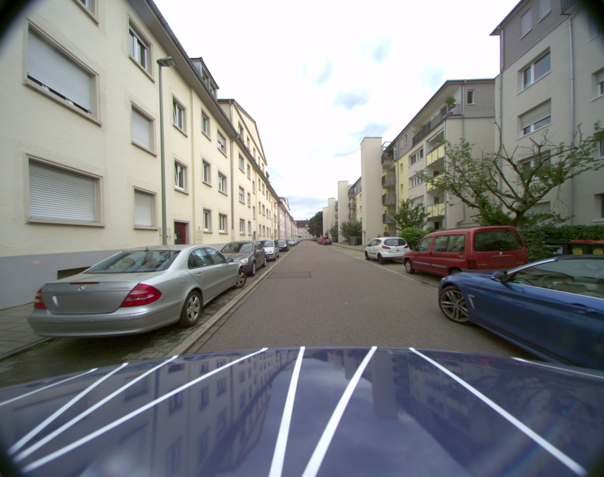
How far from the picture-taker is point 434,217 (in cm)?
2184

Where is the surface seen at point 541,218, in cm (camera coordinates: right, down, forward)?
(1194, -114, 1061)

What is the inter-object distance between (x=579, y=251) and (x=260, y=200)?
26.8 meters

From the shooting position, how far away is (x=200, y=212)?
41.7 feet

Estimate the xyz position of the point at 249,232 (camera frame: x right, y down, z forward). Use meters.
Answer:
(-5.97, -0.93, 23.54)

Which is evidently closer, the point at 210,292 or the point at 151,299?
the point at 151,299

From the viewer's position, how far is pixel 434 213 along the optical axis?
70.8ft

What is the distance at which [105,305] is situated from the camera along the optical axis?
105 inches

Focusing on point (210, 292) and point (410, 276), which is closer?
point (210, 292)

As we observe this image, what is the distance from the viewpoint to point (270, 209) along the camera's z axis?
123 feet

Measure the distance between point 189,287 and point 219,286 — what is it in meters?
1.23

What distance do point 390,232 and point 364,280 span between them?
89.5 ft

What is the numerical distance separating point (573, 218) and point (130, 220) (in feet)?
60.7

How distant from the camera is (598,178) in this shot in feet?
30.9

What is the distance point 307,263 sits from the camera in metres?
13.7

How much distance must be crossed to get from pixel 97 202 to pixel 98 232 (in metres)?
0.90

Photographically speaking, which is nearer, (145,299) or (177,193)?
(145,299)

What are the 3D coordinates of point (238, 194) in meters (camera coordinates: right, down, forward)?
(-5.86, -4.24, 19.35)

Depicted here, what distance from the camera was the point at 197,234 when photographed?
12315mm

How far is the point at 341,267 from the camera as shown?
11589 mm

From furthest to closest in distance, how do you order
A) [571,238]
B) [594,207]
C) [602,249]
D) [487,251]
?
[594,207] → [571,238] → [602,249] → [487,251]

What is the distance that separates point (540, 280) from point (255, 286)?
6.81 metres

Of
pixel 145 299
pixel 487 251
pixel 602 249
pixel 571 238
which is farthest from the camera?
pixel 571 238
